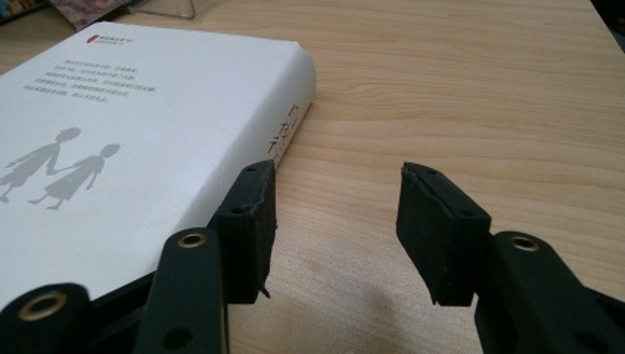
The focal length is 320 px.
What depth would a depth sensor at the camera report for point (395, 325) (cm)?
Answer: 11.4
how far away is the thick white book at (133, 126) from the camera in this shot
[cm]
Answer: 13.4
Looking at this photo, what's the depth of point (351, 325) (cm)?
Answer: 11.5
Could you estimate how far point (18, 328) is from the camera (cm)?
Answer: 4.8
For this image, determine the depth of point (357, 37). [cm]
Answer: 26.5
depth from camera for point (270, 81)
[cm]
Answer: 15.3
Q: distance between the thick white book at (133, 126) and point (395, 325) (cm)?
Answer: 13.0
